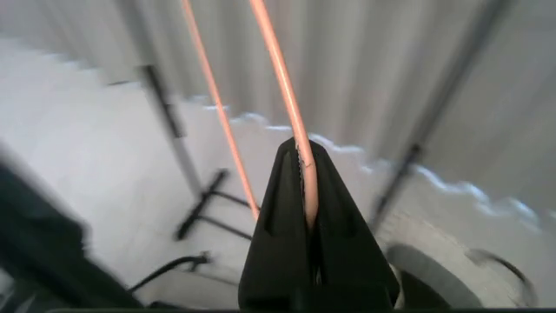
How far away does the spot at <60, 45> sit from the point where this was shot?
About 1.88 m
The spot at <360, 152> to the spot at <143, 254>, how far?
About 1.14 m
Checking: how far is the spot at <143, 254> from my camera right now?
About 1.19 m
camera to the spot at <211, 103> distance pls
About 1.69 m
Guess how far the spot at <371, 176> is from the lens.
About 1.41 m
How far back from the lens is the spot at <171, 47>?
About 1.50 m
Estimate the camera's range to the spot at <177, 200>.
About 1.34 m
